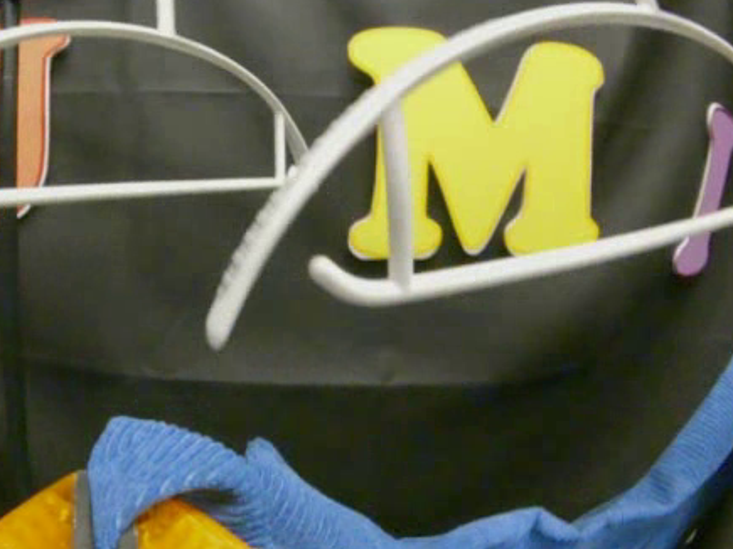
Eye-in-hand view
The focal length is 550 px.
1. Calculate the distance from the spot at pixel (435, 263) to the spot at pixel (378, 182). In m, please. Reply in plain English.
The spot at pixel (378, 182) lies at a distance from the spot at pixel (435, 263) of about 0.125 m.
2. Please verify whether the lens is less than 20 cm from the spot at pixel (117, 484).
Yes.
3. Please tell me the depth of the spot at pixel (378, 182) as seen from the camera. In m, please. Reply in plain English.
The spot at pixel (378, 182) sits 0.591 m from the camera.
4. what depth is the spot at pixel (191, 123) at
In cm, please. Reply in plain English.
The camera is separated from the spot at pixel (191, 123) by 52.9 cm.
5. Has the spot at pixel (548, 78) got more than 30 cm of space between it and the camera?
Yes.
